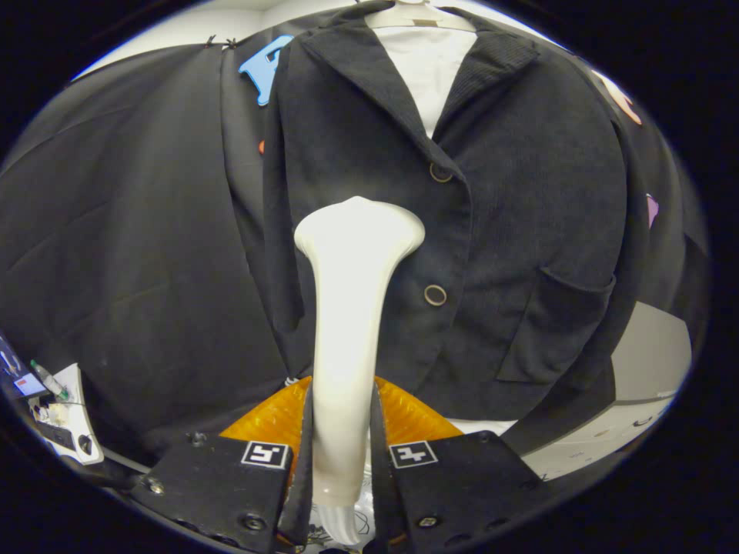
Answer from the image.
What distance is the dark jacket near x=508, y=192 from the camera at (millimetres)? 171 mm
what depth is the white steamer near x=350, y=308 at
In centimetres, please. 13.3 cm
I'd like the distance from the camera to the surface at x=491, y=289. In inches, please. 8.2 in
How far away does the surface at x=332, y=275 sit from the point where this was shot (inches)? 5.6 in
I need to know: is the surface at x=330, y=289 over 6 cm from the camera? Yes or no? Yes
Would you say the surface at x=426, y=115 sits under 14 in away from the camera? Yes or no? Yes
